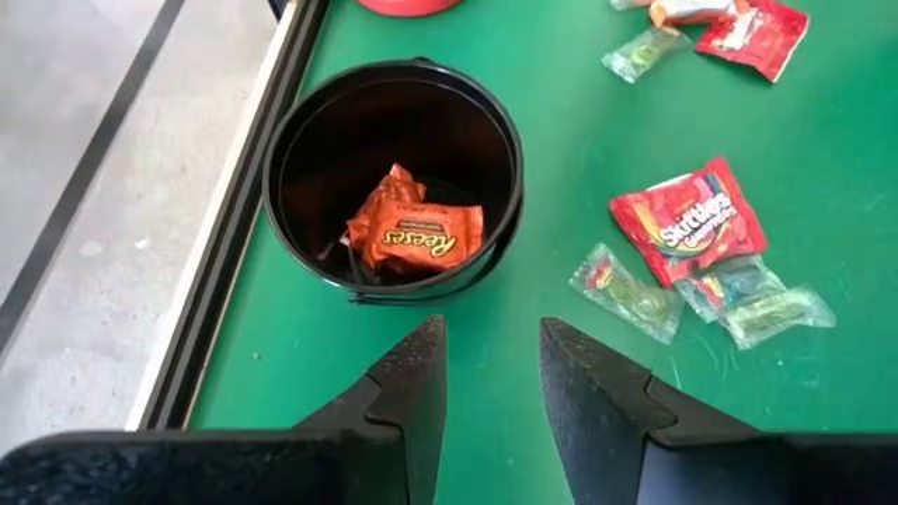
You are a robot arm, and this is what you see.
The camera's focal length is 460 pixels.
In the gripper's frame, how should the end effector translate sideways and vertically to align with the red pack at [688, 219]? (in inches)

right: 6.5 / down: 1.3

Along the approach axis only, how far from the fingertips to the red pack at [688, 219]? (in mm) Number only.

232

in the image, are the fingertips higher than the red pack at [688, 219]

no

